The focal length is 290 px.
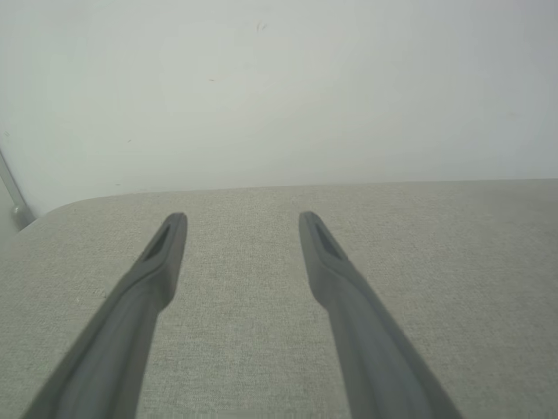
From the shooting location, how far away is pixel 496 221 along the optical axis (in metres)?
0.373

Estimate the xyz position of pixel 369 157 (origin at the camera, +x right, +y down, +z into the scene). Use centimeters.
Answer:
(21.3, -12.4, 68.7)

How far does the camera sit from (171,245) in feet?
0.281

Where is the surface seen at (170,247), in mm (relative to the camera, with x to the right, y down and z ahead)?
(-33, 12, 85)

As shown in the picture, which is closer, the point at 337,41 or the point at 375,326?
the point at 375,326

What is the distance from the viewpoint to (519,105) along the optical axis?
63.7 centimetres

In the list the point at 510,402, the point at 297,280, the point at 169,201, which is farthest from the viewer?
the point at 169,201

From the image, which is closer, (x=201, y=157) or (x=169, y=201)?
(x=169, y=201)

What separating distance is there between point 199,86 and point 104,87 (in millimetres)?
214

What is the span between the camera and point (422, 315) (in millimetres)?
253

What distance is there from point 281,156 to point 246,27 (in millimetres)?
280

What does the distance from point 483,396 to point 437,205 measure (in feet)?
0.876

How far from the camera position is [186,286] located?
0.282 m

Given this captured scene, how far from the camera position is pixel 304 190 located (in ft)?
1.581

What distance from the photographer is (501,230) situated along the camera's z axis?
355 millimetres

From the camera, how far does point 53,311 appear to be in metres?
0.257

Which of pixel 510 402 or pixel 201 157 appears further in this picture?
pixel 201 157

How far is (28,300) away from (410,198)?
50.0cm

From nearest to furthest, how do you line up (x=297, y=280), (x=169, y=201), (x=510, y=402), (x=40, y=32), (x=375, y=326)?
1. (x=375, y=326)
2. (x=510, y=402)
3. (x=297, y=280)
4. (x=169, y=201)
5. (x=40, y=32)

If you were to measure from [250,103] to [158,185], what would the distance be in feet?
1.036

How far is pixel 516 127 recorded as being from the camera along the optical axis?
26.06 inches

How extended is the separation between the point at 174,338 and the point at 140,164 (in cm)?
56.1

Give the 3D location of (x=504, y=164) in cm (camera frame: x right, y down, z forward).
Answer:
(54.3, -10.8, 70.9)
